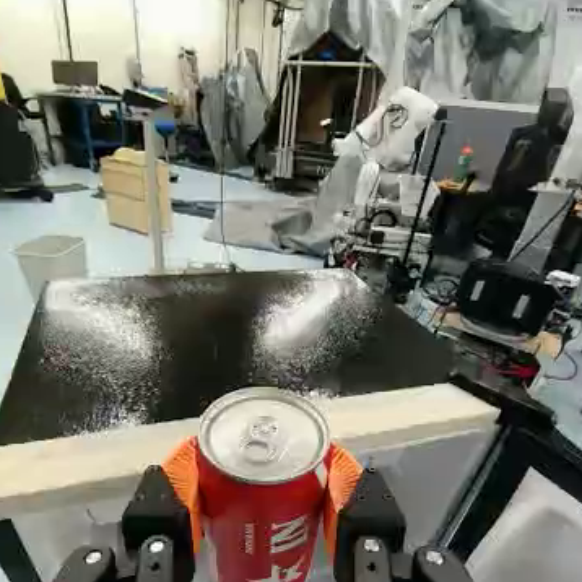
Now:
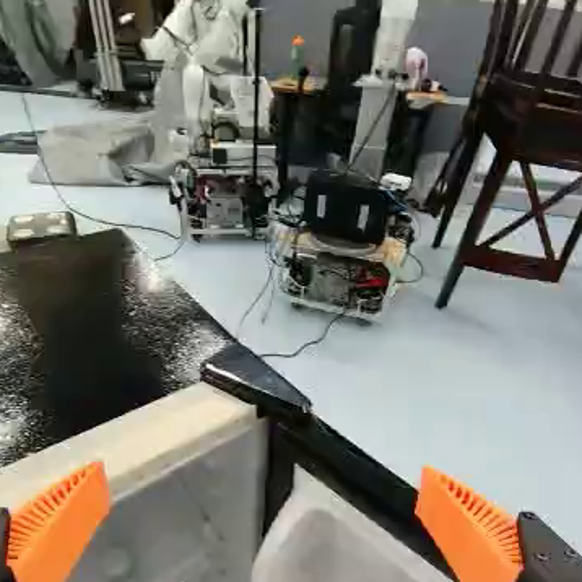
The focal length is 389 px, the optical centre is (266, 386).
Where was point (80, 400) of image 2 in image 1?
[351, 374]
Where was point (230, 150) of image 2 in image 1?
[387, 233]
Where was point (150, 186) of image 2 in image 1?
[300, 254]
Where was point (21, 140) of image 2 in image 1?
[203, 207]
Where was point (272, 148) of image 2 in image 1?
[427, 237]
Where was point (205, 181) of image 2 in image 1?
[356, 256]
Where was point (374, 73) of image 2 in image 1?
[552, 182]
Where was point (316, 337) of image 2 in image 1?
hidden
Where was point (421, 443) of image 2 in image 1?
hidden
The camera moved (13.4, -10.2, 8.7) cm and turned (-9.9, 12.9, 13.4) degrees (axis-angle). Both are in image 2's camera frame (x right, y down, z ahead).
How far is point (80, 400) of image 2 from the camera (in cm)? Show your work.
Same point in image 1: (351, 374)
Lens distortion: small
Without the rotation = (351, 374) rotated by (9.9, -12.9, -13.4) degrees = (251, 298)
Disparity in x = 251 − 80 = 171 px
Pixels from centre = 251 − 266 = -15 px
Depth = (focal length × move right − pixels from centre × move ahead) / disparity = (389 × 13.4 − (-15) × 8.7) / 171 = (5212.6 − (-130.5)) / 171 = 5343.1 / 171 = 31.2 cm
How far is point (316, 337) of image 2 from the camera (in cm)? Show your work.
Same point in image 1: hidden, so can't triangulate
Depth ≈ 170.8 cm
